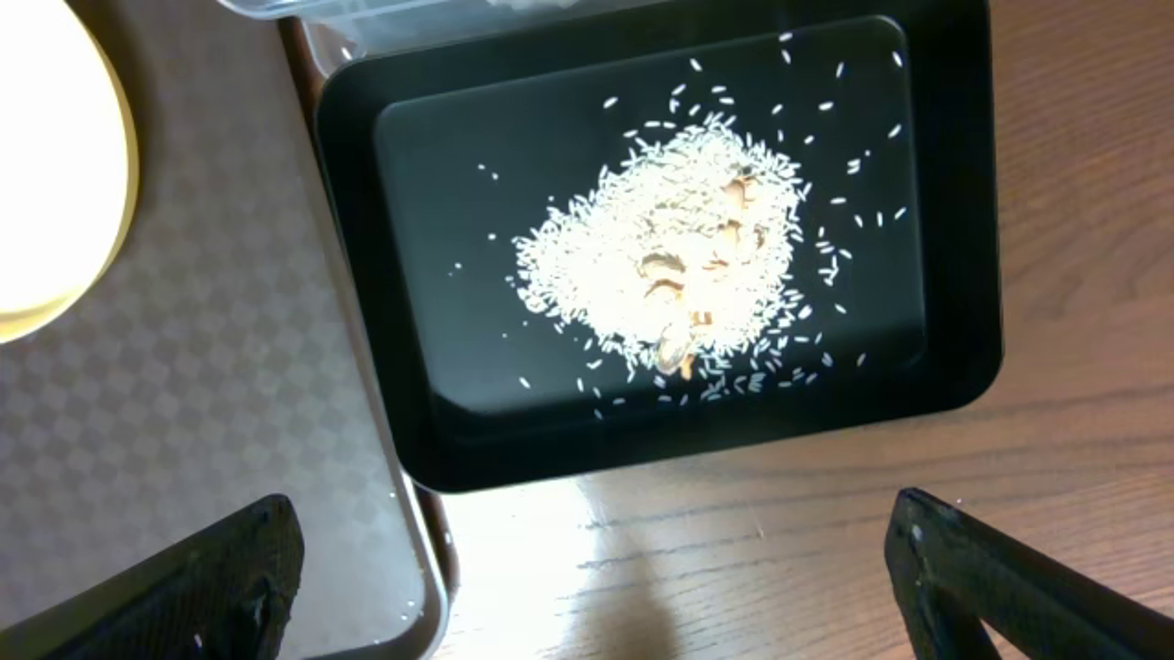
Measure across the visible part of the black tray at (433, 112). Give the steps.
Real size ~ 28.1 cm
Edge pixels: (356, 284), (992, 173)
Apparent size = sqrt((992 - 356)**2 + (284 - 173)**2) = 646 px
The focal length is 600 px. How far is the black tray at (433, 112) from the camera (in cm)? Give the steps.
Depth = focal length * real size / apparent size = 600 * 28.1 / 646 = 26.1 cm
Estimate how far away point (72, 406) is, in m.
0.298
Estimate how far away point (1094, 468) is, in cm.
31.8
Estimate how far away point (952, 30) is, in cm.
25.1
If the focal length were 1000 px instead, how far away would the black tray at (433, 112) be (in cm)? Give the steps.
Depth = focal length * real size / apparent size = 1000 * 28.1 / 646 = 43.5 cm
